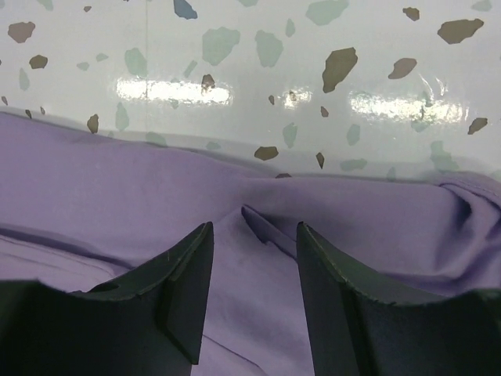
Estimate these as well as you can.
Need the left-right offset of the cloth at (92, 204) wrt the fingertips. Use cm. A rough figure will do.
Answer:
11 to the left
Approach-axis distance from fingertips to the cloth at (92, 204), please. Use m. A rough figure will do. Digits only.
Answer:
0.05
